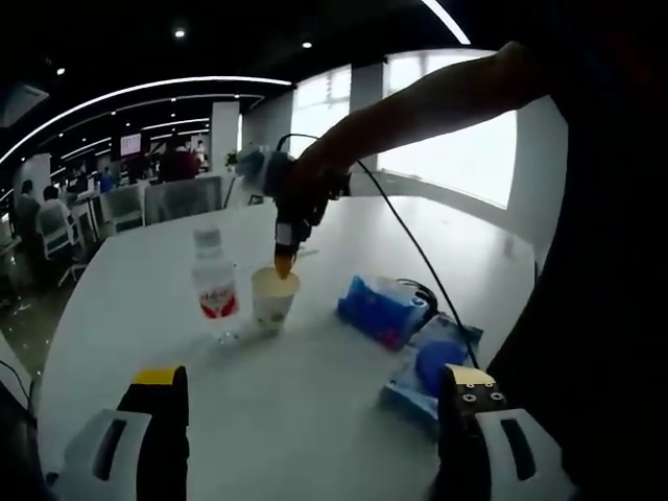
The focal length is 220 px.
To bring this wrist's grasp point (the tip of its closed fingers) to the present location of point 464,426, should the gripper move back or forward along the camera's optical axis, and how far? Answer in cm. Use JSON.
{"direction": "back", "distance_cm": 7.7}

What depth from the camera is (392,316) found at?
0.33 m

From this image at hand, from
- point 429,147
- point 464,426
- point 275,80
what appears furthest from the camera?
point 275,80

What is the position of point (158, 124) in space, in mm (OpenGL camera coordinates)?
(-4116, 3448, -3466)

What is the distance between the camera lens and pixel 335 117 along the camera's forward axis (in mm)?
3203

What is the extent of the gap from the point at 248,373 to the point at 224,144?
5.34 metres

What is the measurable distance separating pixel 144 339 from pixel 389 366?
1.343ft

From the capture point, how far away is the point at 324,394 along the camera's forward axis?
0.814 ft

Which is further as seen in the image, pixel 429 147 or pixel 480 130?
pixel 429 147

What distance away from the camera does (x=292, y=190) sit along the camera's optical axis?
266mm

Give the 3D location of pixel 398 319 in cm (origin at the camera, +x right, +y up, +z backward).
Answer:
(11.6, -8.8, -32.7)

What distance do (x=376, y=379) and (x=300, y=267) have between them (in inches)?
12.76

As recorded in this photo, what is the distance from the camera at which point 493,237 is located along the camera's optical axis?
0.96m

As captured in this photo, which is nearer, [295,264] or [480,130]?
[295,264]

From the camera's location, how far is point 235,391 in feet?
0.77

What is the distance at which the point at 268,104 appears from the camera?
14.617 feet

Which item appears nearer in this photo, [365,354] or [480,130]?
[365,354]

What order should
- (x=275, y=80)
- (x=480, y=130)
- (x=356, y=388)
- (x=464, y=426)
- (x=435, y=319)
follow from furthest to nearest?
(x=275, y=80) → (x=480, y=130) → (x=435, y=319) → (x=356, y=388) → (x=464, y=426)

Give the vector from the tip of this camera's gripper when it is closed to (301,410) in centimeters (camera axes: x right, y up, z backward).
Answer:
(-2.6, -12.7, -10.0)

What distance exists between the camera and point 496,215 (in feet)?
5.95

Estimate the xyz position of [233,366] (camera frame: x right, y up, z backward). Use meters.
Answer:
(-0.129, -0.146, -0.271)

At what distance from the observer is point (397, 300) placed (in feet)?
1.11

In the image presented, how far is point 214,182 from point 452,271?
1.14 metres

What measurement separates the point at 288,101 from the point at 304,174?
5134mm

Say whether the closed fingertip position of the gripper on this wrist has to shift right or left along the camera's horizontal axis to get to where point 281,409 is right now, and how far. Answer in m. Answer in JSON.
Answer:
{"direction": "left", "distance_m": 0.050}

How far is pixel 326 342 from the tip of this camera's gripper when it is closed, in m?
0.22

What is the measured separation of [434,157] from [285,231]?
2.73 meters
